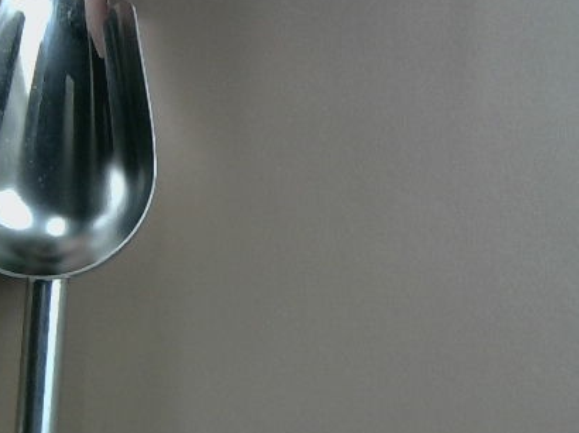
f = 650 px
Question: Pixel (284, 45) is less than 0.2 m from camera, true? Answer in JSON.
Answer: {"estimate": false}

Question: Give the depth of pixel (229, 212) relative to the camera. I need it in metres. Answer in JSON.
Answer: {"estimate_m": 0.341}

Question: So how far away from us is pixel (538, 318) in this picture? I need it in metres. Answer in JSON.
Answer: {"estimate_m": 0.353}

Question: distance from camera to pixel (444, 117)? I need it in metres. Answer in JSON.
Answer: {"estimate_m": 0.345}

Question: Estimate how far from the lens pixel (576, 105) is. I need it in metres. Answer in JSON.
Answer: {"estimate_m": 0.349}

